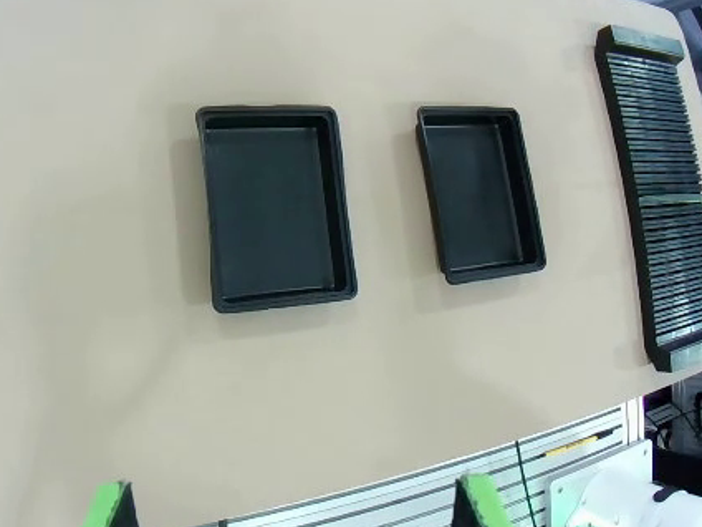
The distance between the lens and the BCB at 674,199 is 788 millimetres.
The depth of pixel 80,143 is 508 millimetres.
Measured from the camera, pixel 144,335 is 517 millimetres away.
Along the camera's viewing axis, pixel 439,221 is 615 millimetres out.
